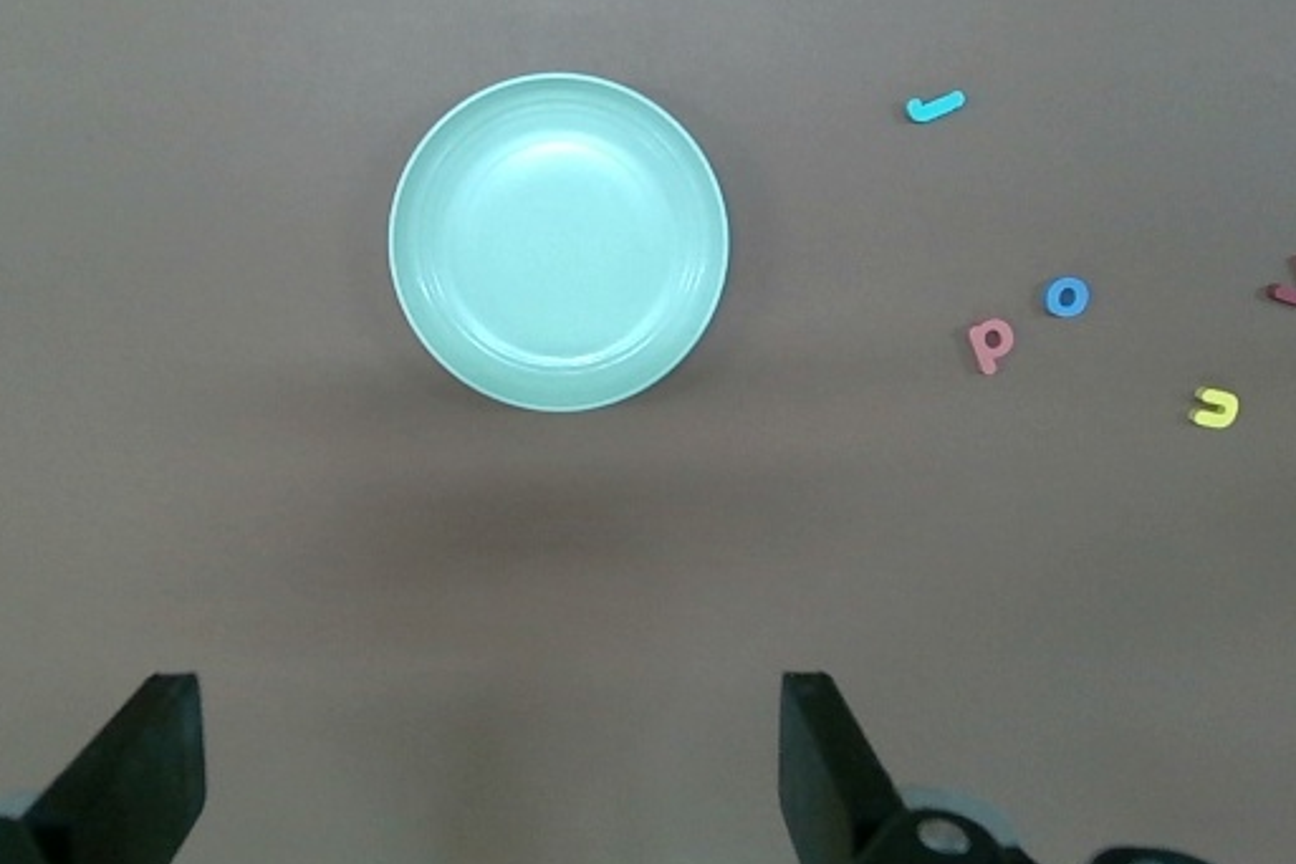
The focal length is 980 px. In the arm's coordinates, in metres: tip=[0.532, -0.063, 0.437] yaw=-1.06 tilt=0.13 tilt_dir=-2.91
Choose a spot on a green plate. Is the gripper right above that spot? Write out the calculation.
Green plate: pixel (557, 210)
Where the gripper would land: (564, 276)
Error right in the image: about -0.004 m
Error up in the image: about 0.040 m
Image right, in the arm's axes = (cos(yaw), sin(yaw)) = (cos(-1.06), sin(-1.06)) = (0.489, -0.872)
Image up, in the arm's axes = (-sin(yaw), cos(yaw)) = (0.872, 0.489)
Move = error right * image right + error up * image up = -0.004 * (0.489, -0.872) + 0.040 * (0.872, 0.489) = (0.033, 0.023) m
Target = tip + move = (0.532, -0.063) + (0.033, 0.023) = (0.565, -0.040) m
Distance to move = sqrt(0.033^2 + 0.023^2) = 0.040 m
Lined up (within 0.02 m)? 0.040 >= 0.02, so no
